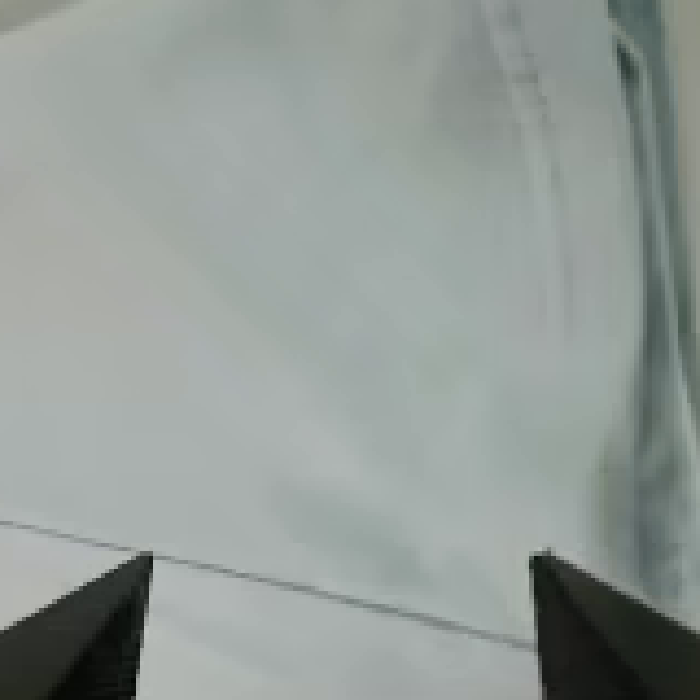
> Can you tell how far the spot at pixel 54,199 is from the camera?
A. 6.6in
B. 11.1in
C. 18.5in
B
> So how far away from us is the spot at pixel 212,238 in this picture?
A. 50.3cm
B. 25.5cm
B
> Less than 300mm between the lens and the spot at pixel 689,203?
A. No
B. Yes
B
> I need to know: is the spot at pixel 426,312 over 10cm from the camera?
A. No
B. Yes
B
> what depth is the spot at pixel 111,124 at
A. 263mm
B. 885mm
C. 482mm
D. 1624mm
A
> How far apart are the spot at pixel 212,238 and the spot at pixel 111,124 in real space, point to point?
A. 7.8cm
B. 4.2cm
B
